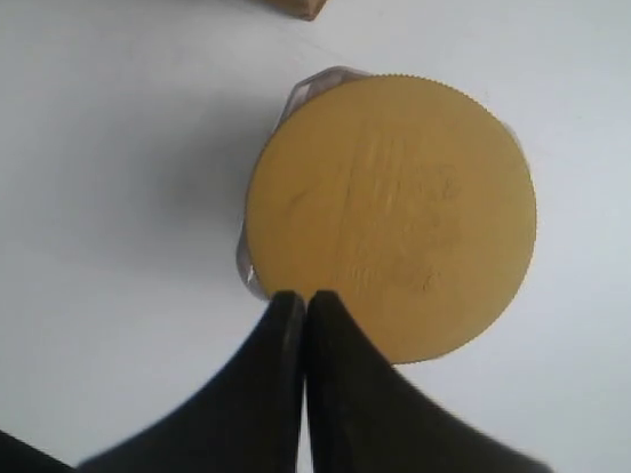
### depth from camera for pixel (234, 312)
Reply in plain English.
In camera coordinates, pixel (234, 312) has a depth of 35.1 centimetres.

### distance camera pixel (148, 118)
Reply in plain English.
Looking through the camera, pixel (148, 118) is about 33.8 centimetres away.

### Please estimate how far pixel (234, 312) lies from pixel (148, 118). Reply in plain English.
Pixel (234, 312) and pixel (148, 118) sit about 13.1 centimetres from each other.

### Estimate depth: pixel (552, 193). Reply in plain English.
From where the picture was taken, pixel (552, 193) is about 33.9 centimetres away.

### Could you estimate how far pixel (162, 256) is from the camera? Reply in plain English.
From where the picture was taken, pixel (162, 256) is about 34.7 centimetres away.

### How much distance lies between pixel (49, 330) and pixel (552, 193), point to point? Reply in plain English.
The distance from pixel (49, 330) to pixel (552, 193) is 31.8 centimetres.

